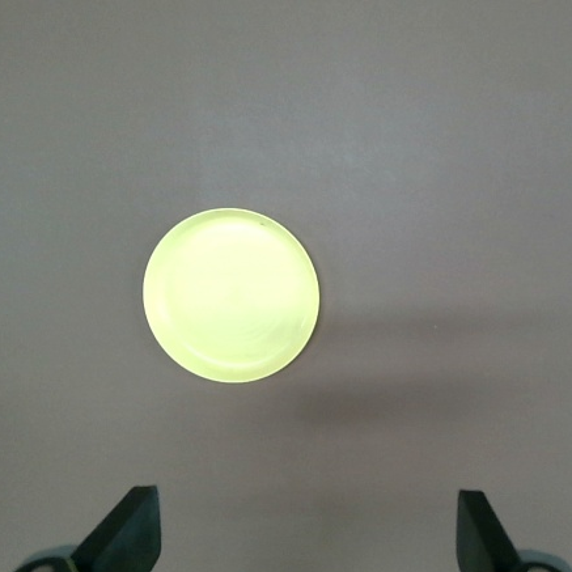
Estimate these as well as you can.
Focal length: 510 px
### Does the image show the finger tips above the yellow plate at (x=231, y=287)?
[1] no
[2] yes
1

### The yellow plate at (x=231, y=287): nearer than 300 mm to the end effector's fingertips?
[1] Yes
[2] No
2

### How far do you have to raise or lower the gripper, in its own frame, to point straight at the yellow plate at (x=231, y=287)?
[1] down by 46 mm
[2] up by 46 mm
2

